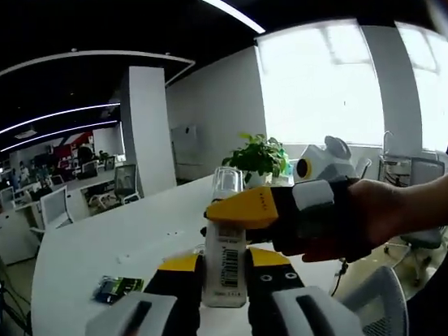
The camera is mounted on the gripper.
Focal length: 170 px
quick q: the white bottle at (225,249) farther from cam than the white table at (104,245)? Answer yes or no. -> no
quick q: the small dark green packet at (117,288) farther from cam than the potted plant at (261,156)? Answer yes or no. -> no
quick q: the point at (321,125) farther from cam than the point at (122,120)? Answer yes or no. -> no
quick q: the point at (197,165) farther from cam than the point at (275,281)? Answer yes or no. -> yes
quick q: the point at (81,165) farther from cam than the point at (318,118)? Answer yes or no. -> yes
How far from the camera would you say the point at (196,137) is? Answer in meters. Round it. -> From where the picture was taken, the point at (196,137) is about 3.4 m away.
